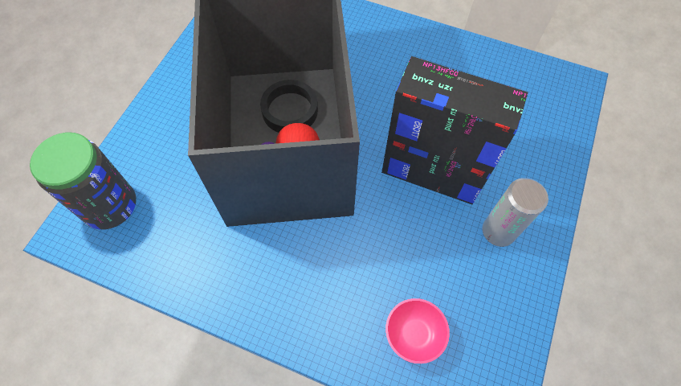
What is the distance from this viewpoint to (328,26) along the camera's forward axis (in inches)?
31.45

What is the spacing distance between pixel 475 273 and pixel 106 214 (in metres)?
0.554

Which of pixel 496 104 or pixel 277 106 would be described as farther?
pixel 277 106

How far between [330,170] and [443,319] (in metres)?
0.262

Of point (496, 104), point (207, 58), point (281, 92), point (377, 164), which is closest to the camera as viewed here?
point (496, 104)

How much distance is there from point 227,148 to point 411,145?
10.64 inches

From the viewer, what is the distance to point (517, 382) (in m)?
0.663

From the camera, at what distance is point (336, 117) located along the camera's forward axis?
84.6cm

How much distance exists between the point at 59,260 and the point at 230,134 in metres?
0.326

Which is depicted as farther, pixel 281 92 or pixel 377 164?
pixel 281 92

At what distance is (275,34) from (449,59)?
1.076 ft

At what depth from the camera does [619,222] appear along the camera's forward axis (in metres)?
1.739

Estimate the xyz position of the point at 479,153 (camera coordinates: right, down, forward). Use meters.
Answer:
(0.187, -0.052, 0.654)

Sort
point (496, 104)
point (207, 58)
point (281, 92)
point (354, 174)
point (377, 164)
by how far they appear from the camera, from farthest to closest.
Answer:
1. point (281, 92)
2. point (377, 164)
3. point (207, 58)
4. point (354, 174)
5. point (496, 104)

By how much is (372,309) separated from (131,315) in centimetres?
116.3

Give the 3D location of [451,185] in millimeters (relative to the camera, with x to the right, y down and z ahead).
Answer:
(172, -12, 751)

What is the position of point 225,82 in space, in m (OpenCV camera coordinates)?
(-0.194, -0.186, 0.818)

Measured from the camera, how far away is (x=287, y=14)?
76.6 centimetres

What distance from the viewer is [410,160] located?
735 mm

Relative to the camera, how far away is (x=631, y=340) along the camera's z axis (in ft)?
5.117

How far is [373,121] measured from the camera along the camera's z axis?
84.7 cm

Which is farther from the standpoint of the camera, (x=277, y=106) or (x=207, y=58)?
(x=277, y=106)

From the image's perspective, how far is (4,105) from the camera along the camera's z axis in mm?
1940
